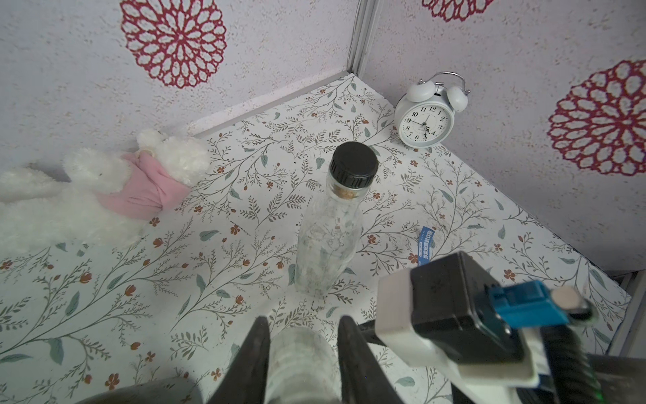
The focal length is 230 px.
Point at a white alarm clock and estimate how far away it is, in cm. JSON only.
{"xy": [429, 104], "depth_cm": 42.7}
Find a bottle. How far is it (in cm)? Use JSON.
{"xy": [330, 226], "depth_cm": 18.5}
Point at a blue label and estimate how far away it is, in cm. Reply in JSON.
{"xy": [425, 251], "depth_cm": 39.0}
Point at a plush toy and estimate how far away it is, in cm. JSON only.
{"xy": [97, 209], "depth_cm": 30.2}
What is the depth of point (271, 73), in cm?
55.8
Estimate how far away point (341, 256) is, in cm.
20.5
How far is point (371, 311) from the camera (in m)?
0.338
